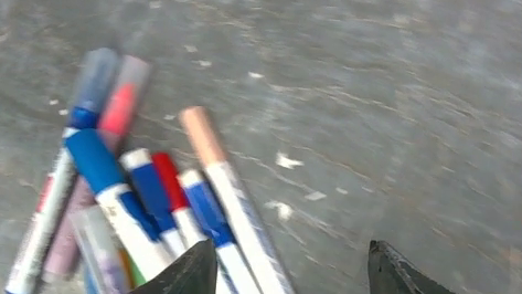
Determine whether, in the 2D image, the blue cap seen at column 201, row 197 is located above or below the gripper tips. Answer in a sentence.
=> The blue cap seen at column 201, row 197 appears above the gripper tips in the 2D image.
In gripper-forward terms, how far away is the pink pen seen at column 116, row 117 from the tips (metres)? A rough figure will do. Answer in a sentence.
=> The gripper's remaining advance to be level with the pink pen seen at column 116, row 117 is 0.10 metres.
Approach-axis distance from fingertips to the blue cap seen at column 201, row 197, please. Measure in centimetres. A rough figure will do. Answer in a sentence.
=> Depth-wise, along the approach, the blue cap seen at column 201, row 197 lies in front of the fingers by 6 centimetres.
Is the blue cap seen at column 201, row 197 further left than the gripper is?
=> yes
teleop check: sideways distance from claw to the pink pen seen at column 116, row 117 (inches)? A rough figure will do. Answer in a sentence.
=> For the fingers to line up with the pink pen seen at column 116, row 117, the hand should shift 3 inches to the left.
